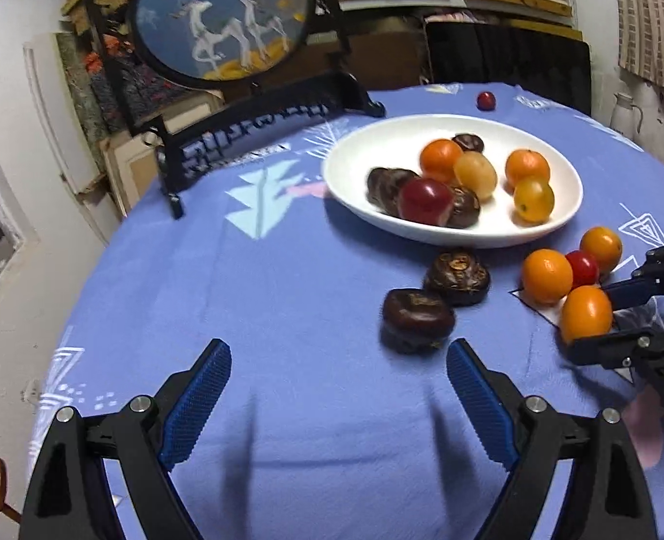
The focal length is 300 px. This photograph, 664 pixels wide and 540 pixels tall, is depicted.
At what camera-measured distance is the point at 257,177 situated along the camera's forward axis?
370mm

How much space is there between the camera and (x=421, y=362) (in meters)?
0.16

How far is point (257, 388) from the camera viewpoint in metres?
0.16

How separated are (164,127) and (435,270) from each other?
0.40 m

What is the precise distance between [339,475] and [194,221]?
1.031 ft

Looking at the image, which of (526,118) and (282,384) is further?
(526,118)

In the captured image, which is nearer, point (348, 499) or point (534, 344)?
point (348, 499)

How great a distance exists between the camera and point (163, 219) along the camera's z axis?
0.36 m

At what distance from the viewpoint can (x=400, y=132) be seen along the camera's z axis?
33.8 centimetres

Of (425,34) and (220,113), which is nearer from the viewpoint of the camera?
(220,113)

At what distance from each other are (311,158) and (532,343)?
34.0 cm

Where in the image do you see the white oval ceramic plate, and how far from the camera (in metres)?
(356, 171), 0.295 metres

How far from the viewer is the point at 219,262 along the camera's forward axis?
0.849 feet

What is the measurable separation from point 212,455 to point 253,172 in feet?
1.15

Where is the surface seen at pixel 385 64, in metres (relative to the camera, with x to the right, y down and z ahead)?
(0.214, -0.832, 0.986)

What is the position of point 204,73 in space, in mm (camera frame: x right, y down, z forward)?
(-187, -283, 333)

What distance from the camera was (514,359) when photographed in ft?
0.47

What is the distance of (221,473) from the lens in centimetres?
12.6
